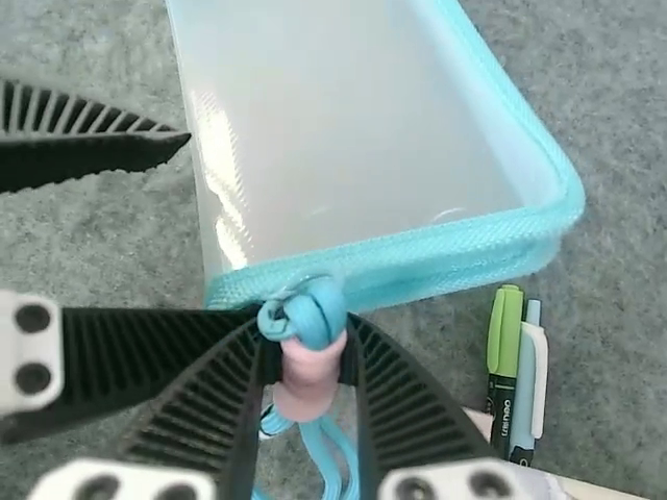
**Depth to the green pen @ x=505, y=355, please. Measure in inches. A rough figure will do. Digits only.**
8

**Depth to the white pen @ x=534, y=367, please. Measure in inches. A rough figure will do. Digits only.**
8

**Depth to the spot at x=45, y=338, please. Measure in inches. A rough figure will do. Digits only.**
4

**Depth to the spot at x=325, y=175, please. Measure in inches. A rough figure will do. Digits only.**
8

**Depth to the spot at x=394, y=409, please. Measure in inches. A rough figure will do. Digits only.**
4

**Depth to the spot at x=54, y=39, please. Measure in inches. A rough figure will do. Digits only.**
10

